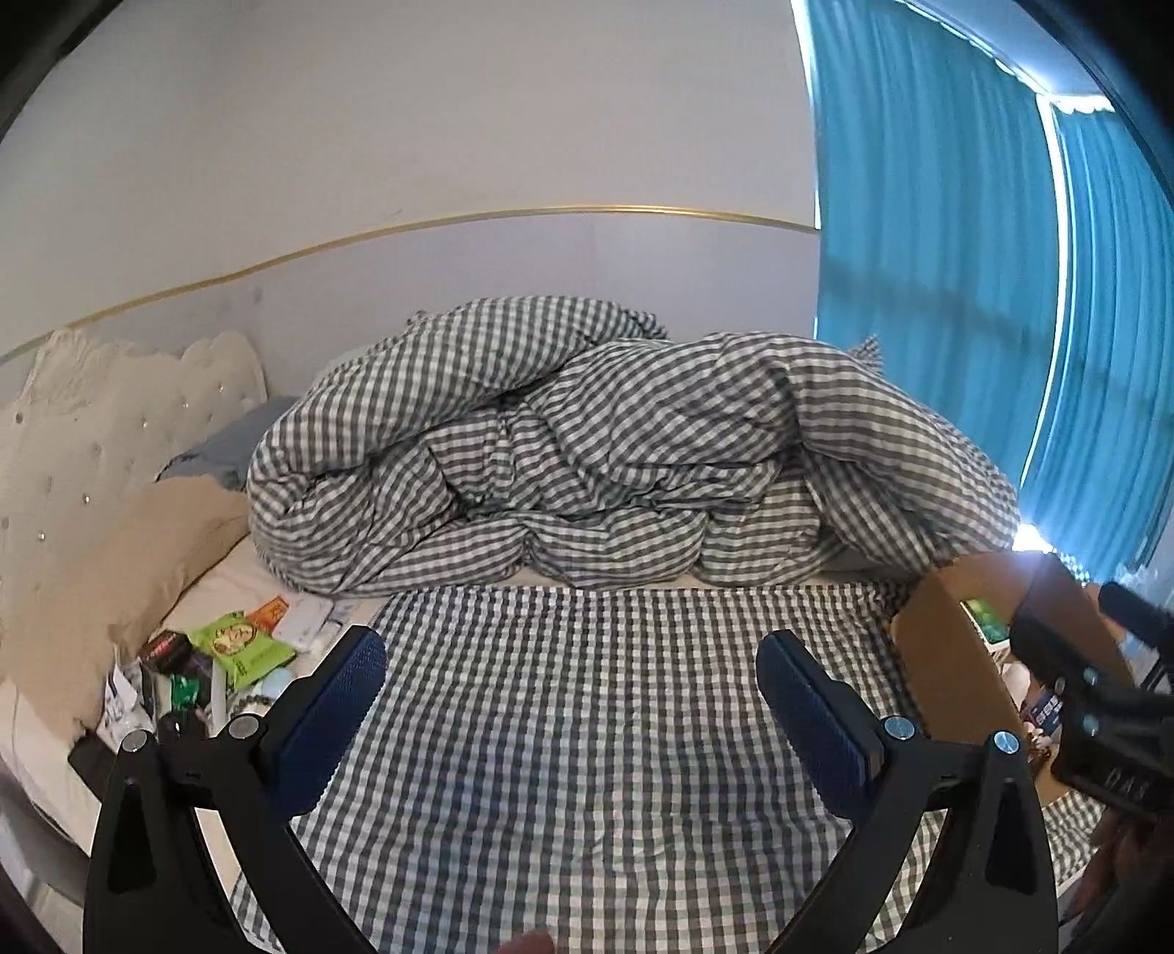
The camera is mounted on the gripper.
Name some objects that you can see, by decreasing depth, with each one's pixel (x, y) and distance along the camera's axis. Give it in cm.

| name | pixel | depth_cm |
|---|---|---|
| gray pillow | [226, 456] | 97.3 |
| checkered blanket | [567, 439] | 56.9 |
| orange snack packet | [267, 616] | 56.8 |
| green snack bag | [246, 650] | 45.5 |
| checkered blanket | [603, 770] | 38.5 |

